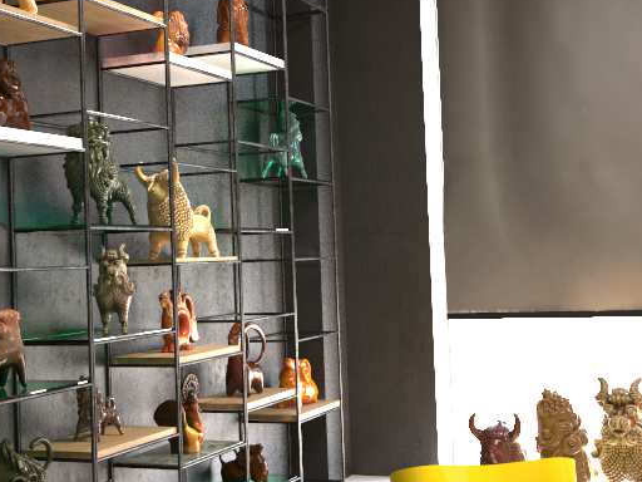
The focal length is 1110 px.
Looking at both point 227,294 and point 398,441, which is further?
point 398,441

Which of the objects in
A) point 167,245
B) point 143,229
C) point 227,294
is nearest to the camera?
point 143,229

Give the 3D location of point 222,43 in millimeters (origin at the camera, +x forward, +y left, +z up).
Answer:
(4172, 372, 746)

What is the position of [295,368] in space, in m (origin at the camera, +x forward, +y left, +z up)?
(4.57, 0.11, -0.52)

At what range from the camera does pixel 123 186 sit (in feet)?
11.5

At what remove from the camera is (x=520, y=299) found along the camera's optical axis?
5064 millimetres

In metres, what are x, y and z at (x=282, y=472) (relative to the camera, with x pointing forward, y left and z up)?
(5.06, 0.17, -1.05)

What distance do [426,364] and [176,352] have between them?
1.86m

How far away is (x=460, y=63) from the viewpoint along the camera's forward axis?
5167 millimetres

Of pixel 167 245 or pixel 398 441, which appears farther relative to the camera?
pixel 398 441

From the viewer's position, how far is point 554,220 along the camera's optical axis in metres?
4.98

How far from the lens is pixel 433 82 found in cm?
539

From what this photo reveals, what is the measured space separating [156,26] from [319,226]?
167 centimetres

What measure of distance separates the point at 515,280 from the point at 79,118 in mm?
2277

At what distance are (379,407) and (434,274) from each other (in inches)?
27.1

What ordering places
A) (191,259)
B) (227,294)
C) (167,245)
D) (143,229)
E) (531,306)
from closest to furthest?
(143,229) < (191,259) < (167,245) < (227,294) < (531,306)

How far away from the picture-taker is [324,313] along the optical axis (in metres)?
5.12

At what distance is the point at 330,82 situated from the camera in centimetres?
532

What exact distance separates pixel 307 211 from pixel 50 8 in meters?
2.02

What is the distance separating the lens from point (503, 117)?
511cm

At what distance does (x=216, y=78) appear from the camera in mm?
4071

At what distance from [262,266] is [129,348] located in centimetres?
117

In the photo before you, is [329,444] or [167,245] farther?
[329,444]
